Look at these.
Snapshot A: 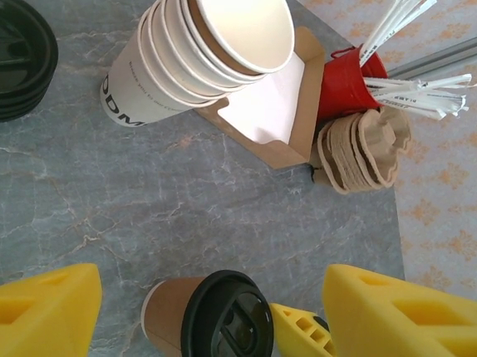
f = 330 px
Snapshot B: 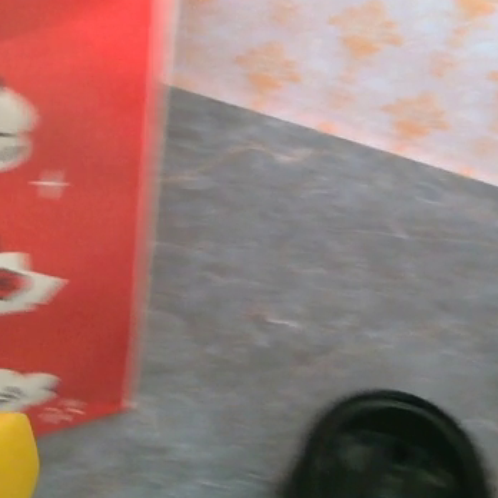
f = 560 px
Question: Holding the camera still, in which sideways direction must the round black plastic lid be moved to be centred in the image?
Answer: left

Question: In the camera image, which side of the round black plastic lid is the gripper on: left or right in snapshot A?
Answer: right

